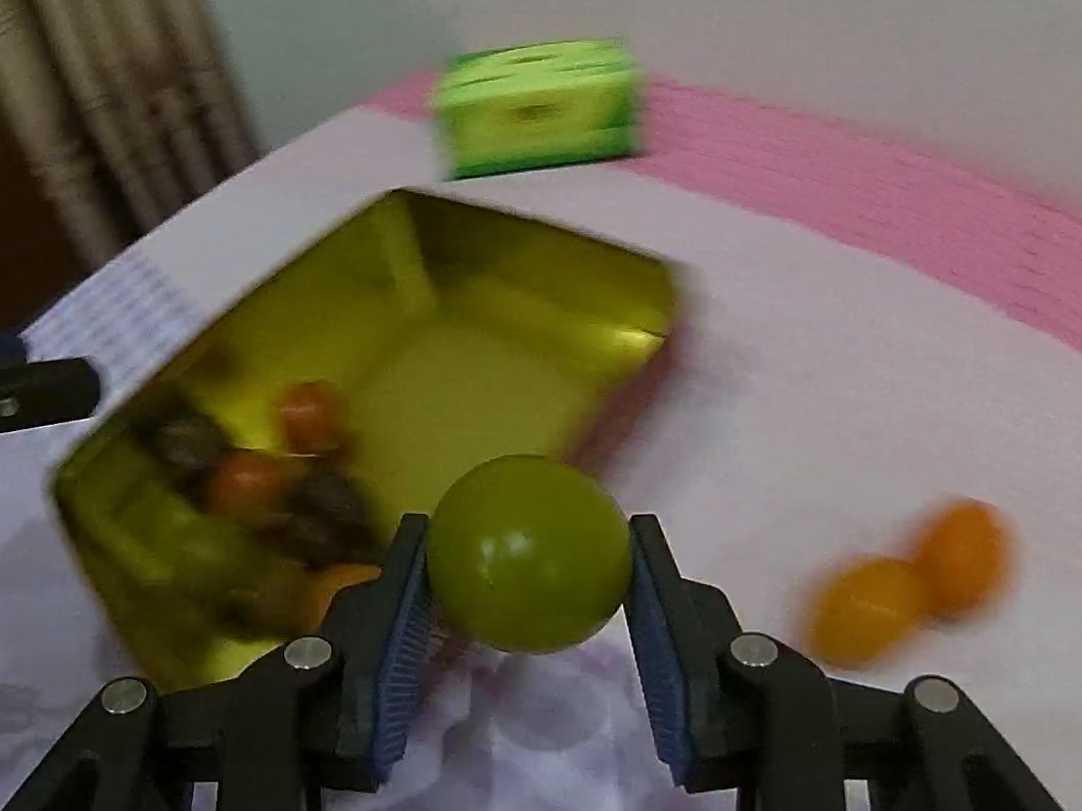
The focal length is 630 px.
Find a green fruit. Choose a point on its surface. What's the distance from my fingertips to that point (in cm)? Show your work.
Where the fingertips would meet: pixel (531, 547), depth ≈ 12.9 cm
Green fruit: pixel (528, 541), depth ≈ 9.8 cm
Ahead = object depth - fingertip depth = 9.8 - 12.9 = -3.1 cm
Right of the fingertips ≈ -0.1 cm
Down from the fingertips ≈ -1.0 cm
Straight-line distance = √(ahead² + right² + down²) = √((-3.1)² + (-0.1)² + (-1.0)²) = 3.3 cm
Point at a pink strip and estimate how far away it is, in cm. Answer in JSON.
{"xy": [993, 241], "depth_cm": 29.5}
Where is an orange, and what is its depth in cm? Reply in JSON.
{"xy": [966, 545], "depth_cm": 15.9}
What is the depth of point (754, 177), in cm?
37.0
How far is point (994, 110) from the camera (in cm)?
30.8
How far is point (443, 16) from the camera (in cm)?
60.2
